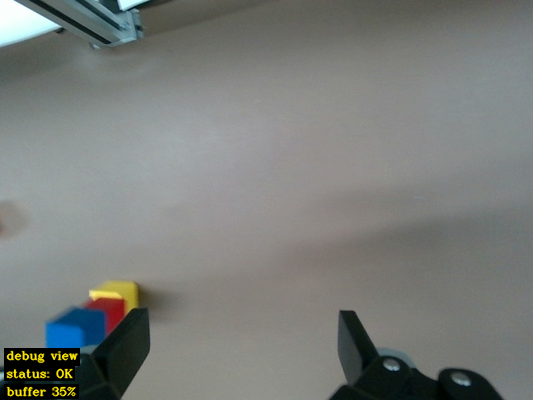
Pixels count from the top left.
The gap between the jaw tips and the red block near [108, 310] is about 384 millimetres.
